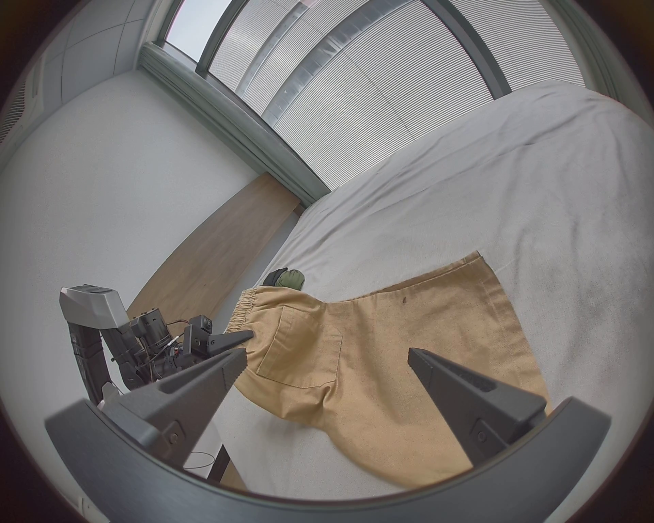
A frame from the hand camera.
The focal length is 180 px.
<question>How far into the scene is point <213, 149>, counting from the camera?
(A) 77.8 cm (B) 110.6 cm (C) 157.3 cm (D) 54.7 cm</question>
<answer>B</answer>
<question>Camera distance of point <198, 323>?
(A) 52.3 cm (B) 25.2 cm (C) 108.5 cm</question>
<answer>B</answer>
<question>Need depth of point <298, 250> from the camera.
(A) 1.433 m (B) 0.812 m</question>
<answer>B</answer>
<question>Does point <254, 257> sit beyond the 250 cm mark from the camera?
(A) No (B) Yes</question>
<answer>A</answer>
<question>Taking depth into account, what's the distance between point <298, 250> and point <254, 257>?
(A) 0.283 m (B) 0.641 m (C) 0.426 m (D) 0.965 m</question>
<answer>C</answer>
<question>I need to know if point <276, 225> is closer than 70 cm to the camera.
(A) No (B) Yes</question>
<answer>A</answer>
